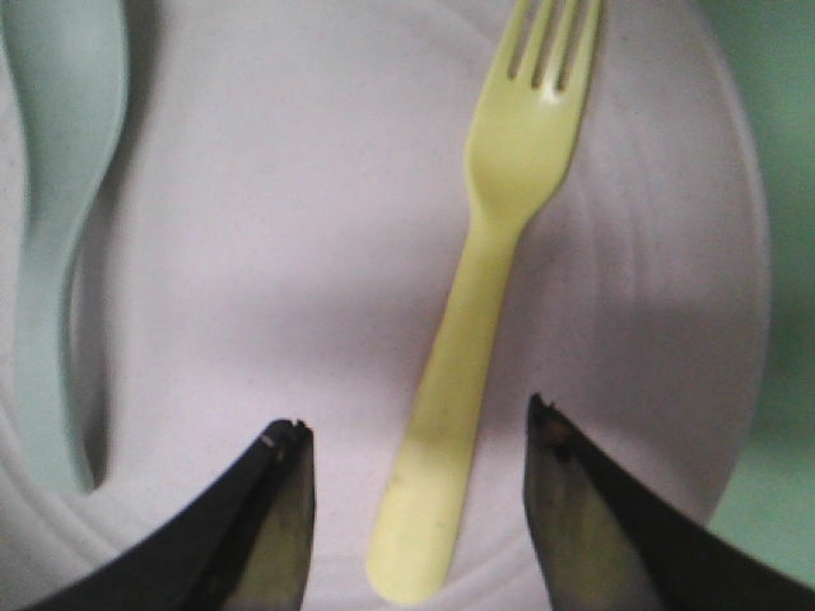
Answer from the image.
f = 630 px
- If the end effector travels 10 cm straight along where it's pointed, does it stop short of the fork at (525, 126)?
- no
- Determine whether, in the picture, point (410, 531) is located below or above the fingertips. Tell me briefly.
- Point (410, 531) appears below the fingertips in the picture.
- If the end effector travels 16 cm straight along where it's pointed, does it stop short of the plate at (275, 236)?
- no
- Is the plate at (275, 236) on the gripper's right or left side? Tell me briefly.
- Measured against the claw, the plate at (275, 236) lies left.
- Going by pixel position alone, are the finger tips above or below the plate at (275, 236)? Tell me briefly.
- In the image, the finger tips are below the plate at (275, 236).
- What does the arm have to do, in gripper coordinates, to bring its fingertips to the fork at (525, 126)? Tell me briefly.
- You'd move 2.6 cm right, 5.4 cm up and 6.1 cm forward.
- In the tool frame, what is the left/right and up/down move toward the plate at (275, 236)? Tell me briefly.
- Go 3.8 cm left and 2.5 cm up.
